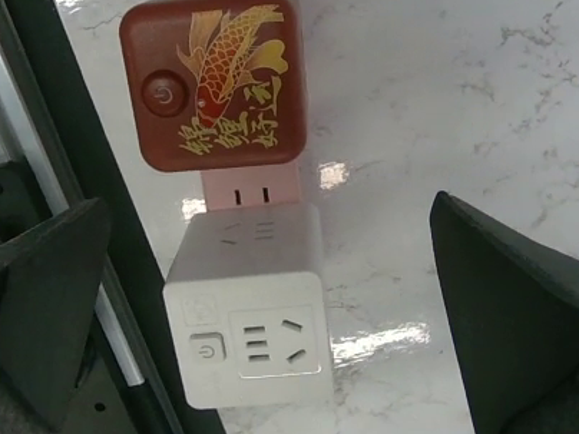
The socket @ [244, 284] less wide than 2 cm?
No
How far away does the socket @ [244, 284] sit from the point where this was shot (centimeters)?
Maybe 20.1 cm.
